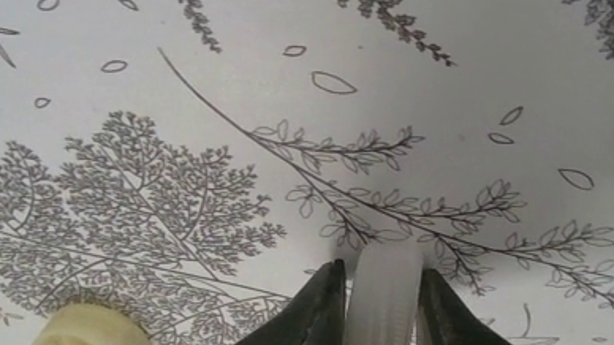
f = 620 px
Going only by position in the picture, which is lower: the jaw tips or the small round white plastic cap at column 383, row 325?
The small round white plastic cap at column 383, row 325
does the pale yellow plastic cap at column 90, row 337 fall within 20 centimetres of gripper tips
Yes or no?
Yes
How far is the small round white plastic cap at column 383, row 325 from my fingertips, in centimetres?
1.5 centimetres
